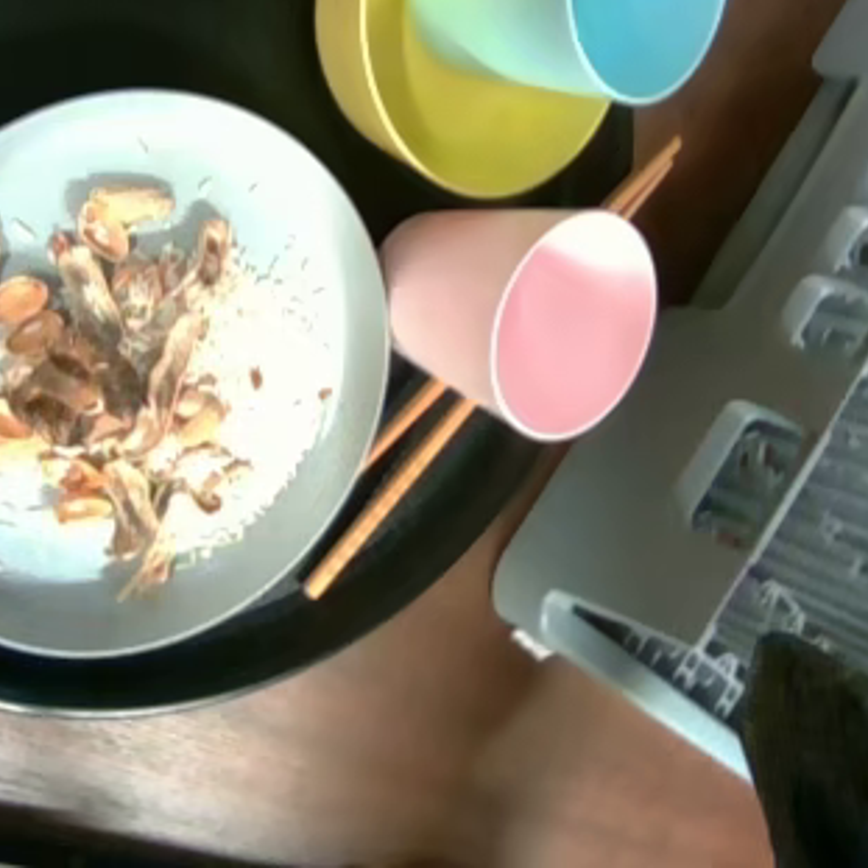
To place the yellow bowl located at 487,132 at the pink cup, would a person move it down or up in the picture?
A. down B. up
A
Compared with 3.7 centimeters, is the pink cup narrower?
A. No B. Yes
A
